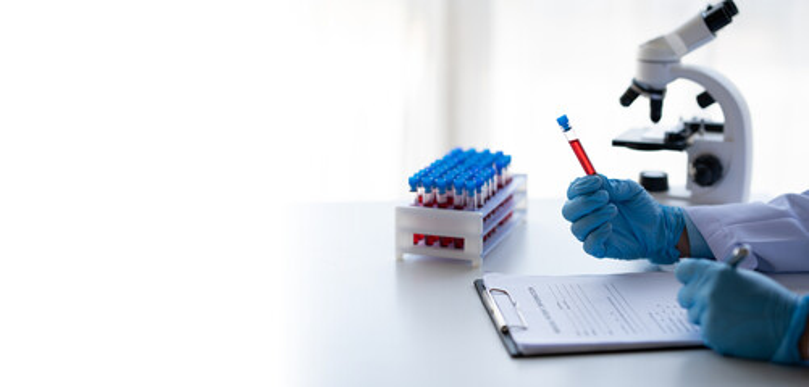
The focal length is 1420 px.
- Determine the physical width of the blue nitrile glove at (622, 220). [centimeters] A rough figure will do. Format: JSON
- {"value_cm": 9}
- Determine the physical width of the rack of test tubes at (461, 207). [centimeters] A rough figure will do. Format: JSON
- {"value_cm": 12}
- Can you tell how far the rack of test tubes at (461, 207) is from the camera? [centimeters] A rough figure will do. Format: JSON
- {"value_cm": 157}
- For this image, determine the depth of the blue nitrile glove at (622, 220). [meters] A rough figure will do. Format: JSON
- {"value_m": 1.58}
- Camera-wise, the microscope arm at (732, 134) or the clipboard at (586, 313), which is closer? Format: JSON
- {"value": "clipboard"}
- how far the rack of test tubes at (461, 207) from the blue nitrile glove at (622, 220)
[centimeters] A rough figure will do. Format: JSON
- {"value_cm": 18}
